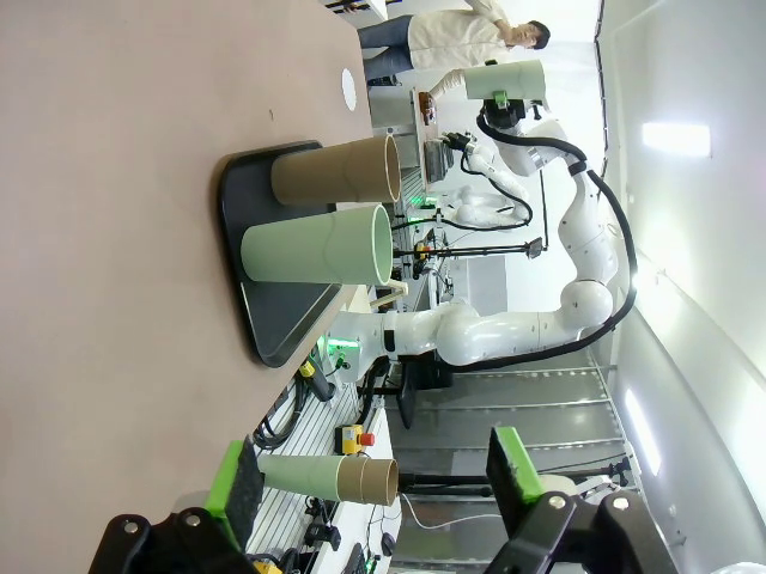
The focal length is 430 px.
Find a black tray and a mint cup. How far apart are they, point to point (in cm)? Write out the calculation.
Black tray: at (280, 311), depth ≈ 59.6 cm
Mint cup: at (344, 245), depth ≈ 41.6 cm
Gap across the image ≈ 12.4 cm
Depth gap = 59.6 - 41.6 = 18.0 cm
Total distance = √(gap across the image² + depth gap²) = √(12.4² + 18.0²) = 21.9 cm
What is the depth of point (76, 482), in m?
0.230
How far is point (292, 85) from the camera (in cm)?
61.8
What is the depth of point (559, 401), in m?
3.964
